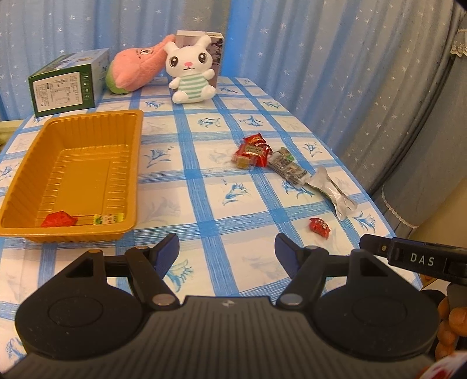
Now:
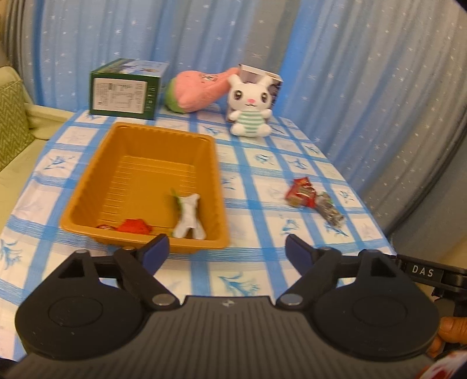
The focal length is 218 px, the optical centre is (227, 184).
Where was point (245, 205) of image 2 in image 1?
[181, 176]
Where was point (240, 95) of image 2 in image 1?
[176, 60]
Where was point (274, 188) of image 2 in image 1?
[219, 152]
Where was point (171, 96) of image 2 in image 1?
[110, 79]
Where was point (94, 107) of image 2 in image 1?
[38, 109]
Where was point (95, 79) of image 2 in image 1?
[33, 83]
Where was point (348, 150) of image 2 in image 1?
[319, 102]
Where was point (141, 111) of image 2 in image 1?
[80, 102]
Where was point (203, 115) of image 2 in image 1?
[147, 91]
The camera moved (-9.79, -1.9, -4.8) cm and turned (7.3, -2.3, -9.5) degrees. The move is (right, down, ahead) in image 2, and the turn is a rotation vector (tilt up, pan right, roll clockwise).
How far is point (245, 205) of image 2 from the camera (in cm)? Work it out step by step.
In image 1: (181, 176)
Lens distortion: small
Without the rotation = (181, 176) rotated by (-7.3, 2.3, 9.5) degrees = (190, 197)
Shift in x = 190 - 245 = -55 px
Pixels from centre = 190 - 227 = -37 px
Depth = (focal length * move right - pixels from centre * move ahead) / shift = (218 * (-9.79) - (-37) * (-4.8)) / (-55) = (-2134.22 - 177.6) / (-55) = -2311.82 / (-55) = 42.0 cm
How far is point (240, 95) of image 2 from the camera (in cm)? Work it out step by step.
In image 1: (176, 60)
Lens distortion: too large to triangulate
Estimated depth: about 57.0 cm
